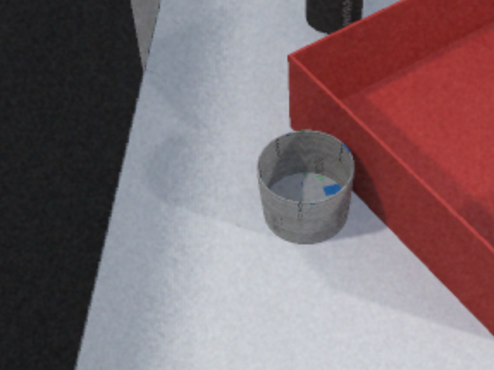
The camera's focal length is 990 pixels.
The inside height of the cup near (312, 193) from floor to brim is 4.6 centimetres.
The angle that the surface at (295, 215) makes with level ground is 87°.
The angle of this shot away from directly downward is 40°.
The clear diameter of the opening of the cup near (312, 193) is 7.0 centimetres.
